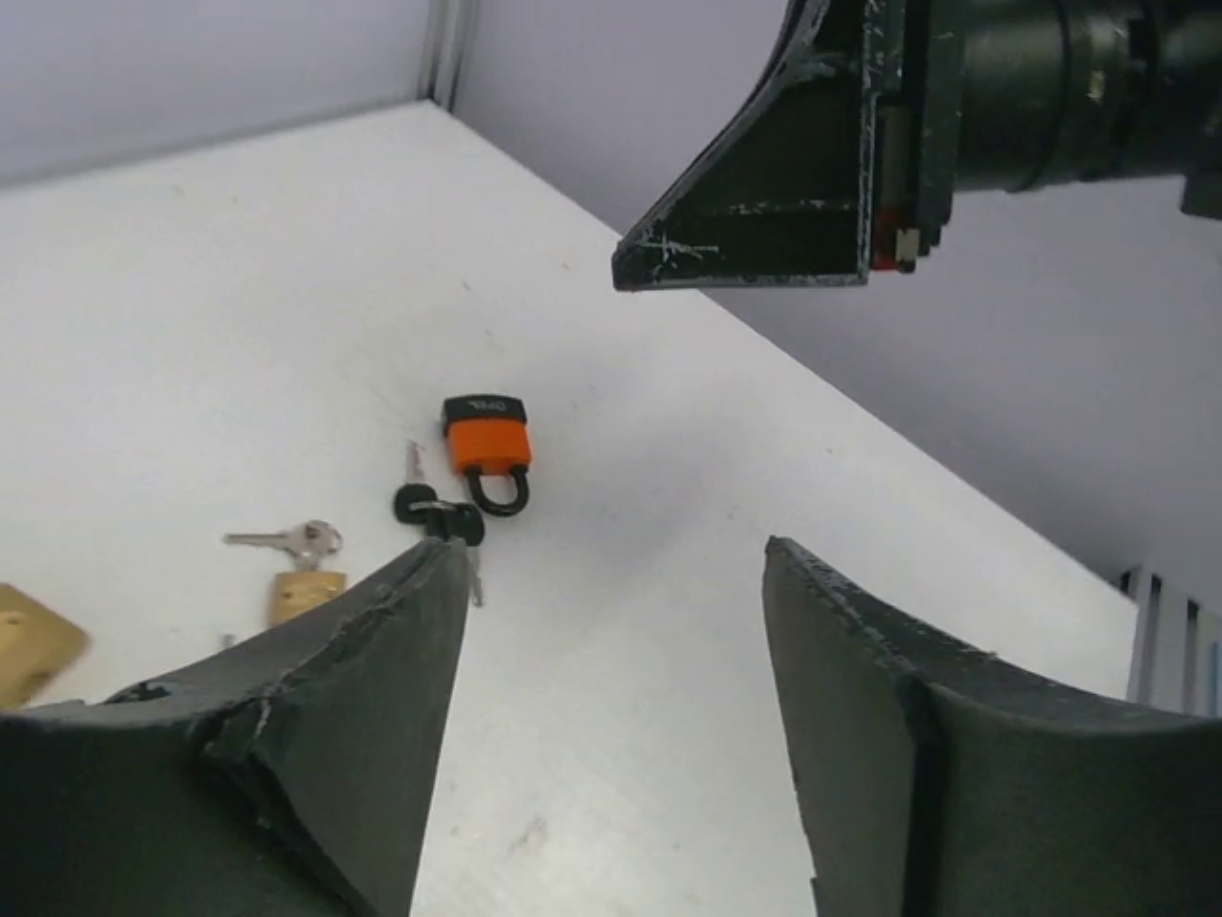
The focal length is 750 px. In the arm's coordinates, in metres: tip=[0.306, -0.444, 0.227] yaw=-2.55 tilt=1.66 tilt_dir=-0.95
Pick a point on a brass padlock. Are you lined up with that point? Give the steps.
Brass padlock: at (41, 640)
Going straight down, the gripper lands at: (447, 865)
Offset right in the image ≈ -0.164 m
Offset up in the image ≈ 0.054 m
Image right, in the arm's axes = (cos(yaw), sin(yaw)) = (cos(-2.55), sin(-2.55)) = (-0.830, -0.558)
Image up, in the arm's axes = (-sin(yaw), cos(yaw)) = (0.558, -0.830)
Move = offset right × image right + offset up × image up = -0.164 × (-0.830, -0.558) + 0.054 × (0.558, -0.830) = (0.166, 0.047) m
Goal = tip + move = (0.306, -0.444) + (0.166, 0.047) = (0.472, -0.397) m
Distance to move = √(0.166² + 0.047²) = 0.173 m
Lined up (within 0.02 m)? 0.173 ≥ 0.02, so no
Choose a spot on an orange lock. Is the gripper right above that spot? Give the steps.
Orange lock: at (485, 425)
Going straight down, the gripper lands at: (447, 865)
Offset right in the image ≈ -0.019 m, after correcting for the viewing angle (in raw pixels, the point is right of the landing spot)
Offset up in the image ≈ 0.210 m
Image right, in the arm's axes = (cos(yaw), sin(yaw)) = (cos(-2.55), sin(-2.55)) = (-0.830, -0.558)
Image up, in the arm's axes = (-sin(yaw), cos(yaw)) = (0.558, -0.830)
Move = offset right × image right + offset up × image up = -0.019 × (-0.830, -0.558) + 0.210 × (0.558, -0.830) = (0.133, -0.164) m
Goal = tip + move = (0.306, -0.444) + (0.133, -0.164) = (0.439, -0.608) m
Distance to move = √(0.133² + (-0.164)²) = 0.211 m
Lined up (within 0.02 m)? 0.211 ≥ 0.02, so no
